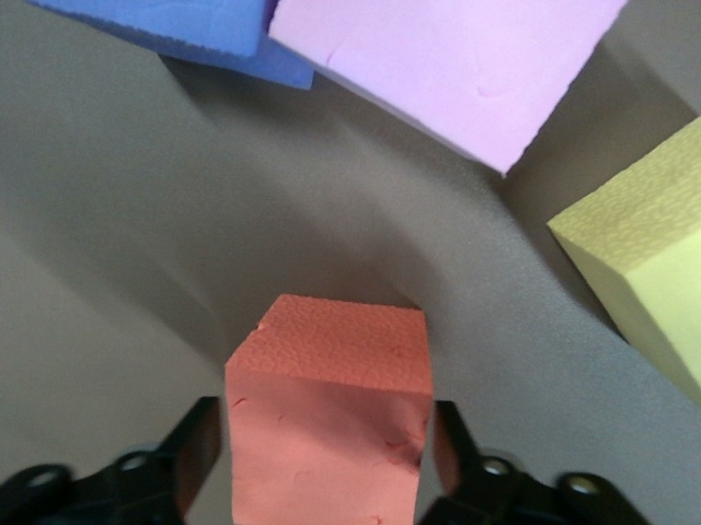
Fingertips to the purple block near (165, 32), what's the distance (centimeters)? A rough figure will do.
approx 14 centimeters

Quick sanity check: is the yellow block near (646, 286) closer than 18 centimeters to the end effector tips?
Yes

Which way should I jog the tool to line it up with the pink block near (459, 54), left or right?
Right.

